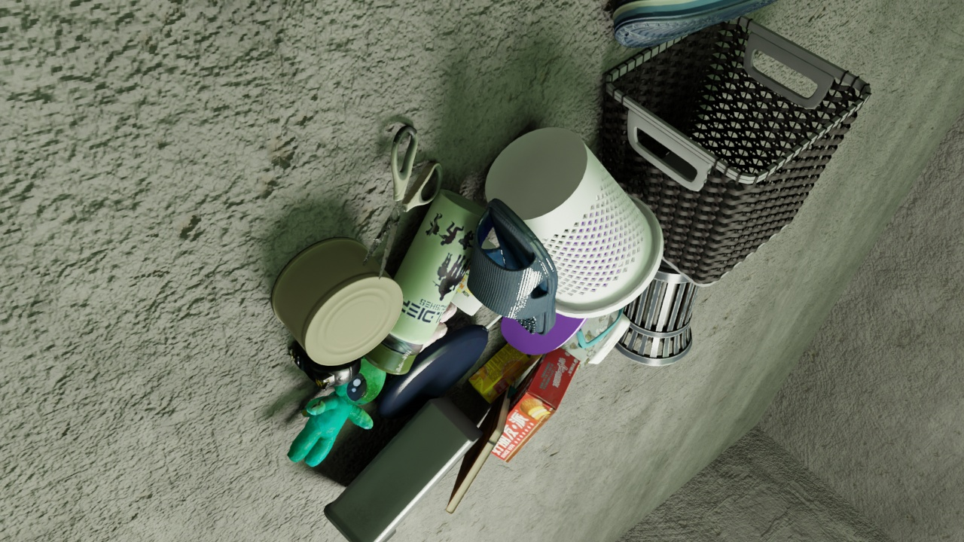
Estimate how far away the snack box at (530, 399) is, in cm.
119.5
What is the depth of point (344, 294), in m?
0.739
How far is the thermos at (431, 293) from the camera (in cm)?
84.2
